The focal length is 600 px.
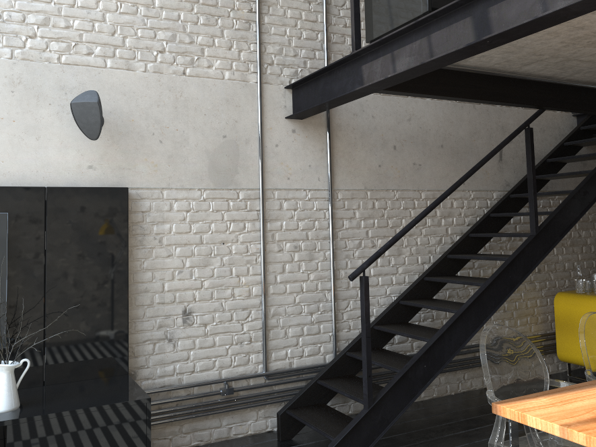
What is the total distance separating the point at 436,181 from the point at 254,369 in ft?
7.13

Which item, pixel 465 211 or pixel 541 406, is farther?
pixel 465 211

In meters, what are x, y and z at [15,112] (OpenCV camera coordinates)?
(-1.72, -0.67, 3.63)

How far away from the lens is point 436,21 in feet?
9.73

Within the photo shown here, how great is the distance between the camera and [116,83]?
389cm

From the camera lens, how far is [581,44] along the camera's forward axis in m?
3.43

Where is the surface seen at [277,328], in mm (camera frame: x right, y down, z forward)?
(-150, 755, 4398)

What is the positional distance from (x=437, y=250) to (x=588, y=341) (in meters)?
2.06

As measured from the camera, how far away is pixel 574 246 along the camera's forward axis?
19.2ft

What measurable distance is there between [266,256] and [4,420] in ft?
6.39

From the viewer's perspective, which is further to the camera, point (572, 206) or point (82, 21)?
point (572, 206)

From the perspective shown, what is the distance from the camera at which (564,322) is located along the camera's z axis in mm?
5429

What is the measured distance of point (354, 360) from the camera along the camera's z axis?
4.42 meters

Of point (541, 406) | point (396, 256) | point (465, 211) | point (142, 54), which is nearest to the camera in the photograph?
point (541, 406)

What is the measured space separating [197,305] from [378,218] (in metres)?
1.61

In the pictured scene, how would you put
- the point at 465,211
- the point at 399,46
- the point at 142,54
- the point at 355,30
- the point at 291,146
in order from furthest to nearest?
the point at 465,211, the point at 291,146, the point at 142,54, the point at 355,30, the point at 399,46

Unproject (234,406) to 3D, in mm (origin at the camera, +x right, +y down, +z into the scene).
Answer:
(-435, 1257, 4237)

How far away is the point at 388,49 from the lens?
132 inches

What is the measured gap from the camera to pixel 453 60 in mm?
2916

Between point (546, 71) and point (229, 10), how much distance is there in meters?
2.30

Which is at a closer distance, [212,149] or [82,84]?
[82,84]

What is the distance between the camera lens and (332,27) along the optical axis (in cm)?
464

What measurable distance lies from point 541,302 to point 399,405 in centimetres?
252
